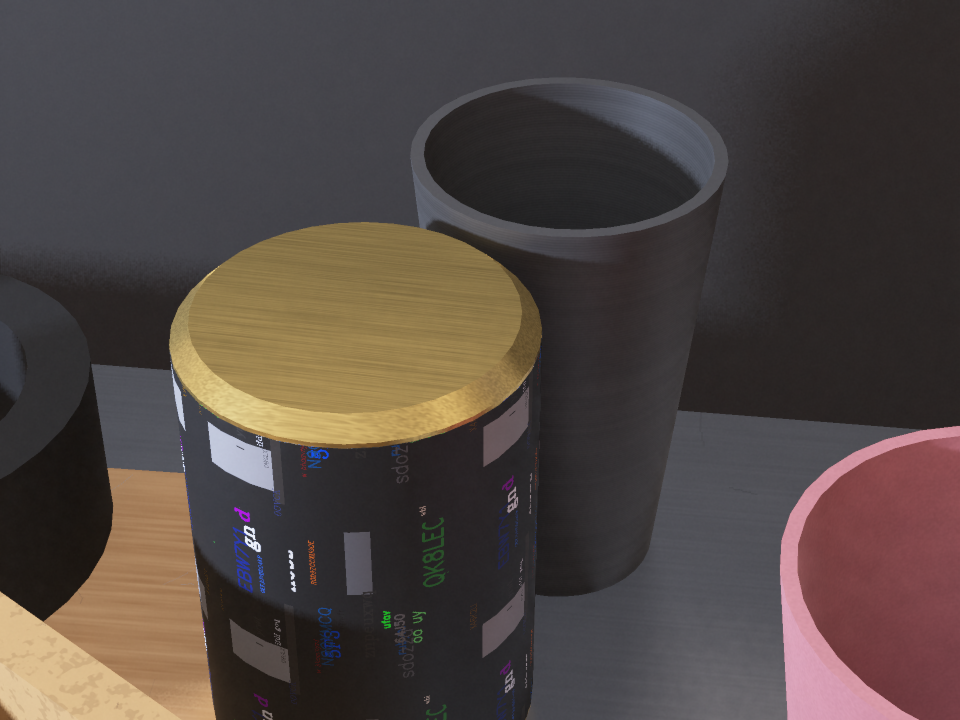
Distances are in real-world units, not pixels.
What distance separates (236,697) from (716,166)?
0.156 metres

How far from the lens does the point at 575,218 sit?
450 millimetres

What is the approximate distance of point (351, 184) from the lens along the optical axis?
0.778m

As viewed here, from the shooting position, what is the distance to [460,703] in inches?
15.09

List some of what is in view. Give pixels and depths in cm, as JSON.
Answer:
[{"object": "can", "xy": [362, 476], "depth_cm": 33.8}]

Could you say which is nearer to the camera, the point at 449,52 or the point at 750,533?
the point at 750,533

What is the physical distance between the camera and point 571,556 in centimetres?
44.4

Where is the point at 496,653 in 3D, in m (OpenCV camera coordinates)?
(0.003, 0.062, 0.384)

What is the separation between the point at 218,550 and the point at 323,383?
4.8 cm

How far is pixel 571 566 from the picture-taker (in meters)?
0.446

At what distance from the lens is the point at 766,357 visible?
2.636ft

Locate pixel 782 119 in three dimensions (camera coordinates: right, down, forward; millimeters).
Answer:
(122, -97, 734)

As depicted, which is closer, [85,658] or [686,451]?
[85,658]

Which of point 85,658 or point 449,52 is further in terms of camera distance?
point 449,52

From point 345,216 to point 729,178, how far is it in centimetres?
16.6

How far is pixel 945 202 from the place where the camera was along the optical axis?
2.449ft

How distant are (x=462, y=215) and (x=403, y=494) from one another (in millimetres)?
71

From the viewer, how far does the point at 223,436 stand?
343mm
